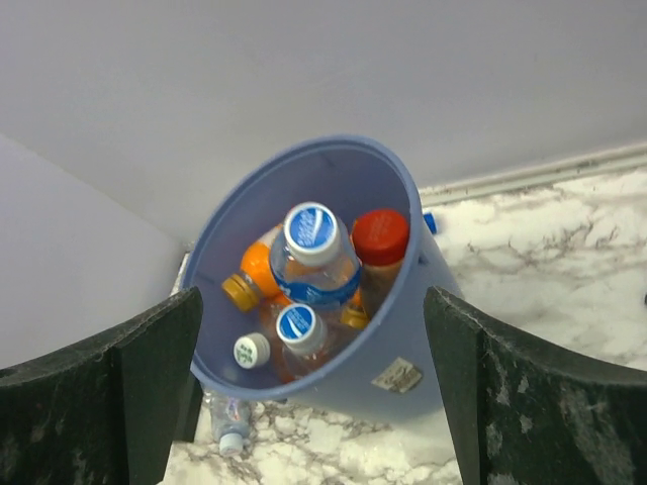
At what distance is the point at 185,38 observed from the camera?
0.49 meters

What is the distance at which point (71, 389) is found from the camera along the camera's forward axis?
0.07 metres

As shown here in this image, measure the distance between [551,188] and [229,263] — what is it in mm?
431

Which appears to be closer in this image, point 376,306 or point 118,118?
point 376,306

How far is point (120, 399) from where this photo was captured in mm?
91

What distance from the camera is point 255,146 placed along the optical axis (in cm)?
63.6

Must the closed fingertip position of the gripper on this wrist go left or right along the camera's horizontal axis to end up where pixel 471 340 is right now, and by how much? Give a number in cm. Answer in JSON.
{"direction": "right", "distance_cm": 4.2}

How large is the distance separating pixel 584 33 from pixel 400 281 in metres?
0.36

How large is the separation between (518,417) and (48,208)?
871mm

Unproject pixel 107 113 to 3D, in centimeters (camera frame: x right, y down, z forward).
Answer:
(-34.8, -21.0, 62.4)

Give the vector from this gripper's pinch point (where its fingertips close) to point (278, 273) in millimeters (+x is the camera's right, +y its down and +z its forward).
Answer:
(-26, -1, 110)

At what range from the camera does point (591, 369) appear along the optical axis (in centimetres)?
7.1

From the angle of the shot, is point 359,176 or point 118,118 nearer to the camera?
point 359,176

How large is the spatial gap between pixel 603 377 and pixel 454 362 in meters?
0.05

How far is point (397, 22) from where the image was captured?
0.43 metres

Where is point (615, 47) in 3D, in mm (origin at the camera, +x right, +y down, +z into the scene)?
(303, -207, 411)

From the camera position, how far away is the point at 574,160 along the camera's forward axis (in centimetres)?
53.2

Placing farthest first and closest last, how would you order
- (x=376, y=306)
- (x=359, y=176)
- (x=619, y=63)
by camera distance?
(x=619, y=63)
(x=359, y=176)
(x=376, y=306)

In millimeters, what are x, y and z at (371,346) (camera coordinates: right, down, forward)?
(31, 69, 270)

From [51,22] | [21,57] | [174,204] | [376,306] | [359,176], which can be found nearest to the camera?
[376,306]

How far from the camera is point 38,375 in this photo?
0.07 m

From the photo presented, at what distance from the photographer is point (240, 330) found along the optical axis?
0.40 meters

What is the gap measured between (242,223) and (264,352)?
14.3 centimetres

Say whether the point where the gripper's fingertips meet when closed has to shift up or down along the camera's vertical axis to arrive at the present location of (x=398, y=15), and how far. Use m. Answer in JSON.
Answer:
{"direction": "up", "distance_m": 0.265}

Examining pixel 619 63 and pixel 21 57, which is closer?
pixel 619 63

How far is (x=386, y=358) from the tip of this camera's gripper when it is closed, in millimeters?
166

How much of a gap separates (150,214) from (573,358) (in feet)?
3.03
